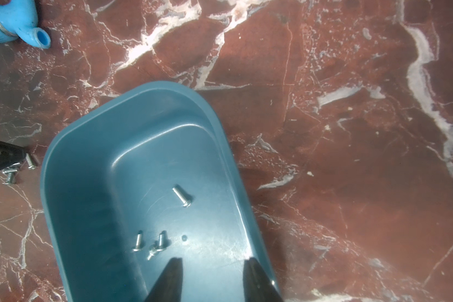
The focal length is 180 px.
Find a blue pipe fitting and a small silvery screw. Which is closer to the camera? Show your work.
Blue pipe fitting: at (3, 23), depth ≈ 22.1 cm
Small silvery screw: at (184, 199), depth ≈ 19.1 cm
Depths: 19.1 < 22.1
Answer: small silvery screw
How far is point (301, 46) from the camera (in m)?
0.17
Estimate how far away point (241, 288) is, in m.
0.18
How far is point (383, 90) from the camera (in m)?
0.15
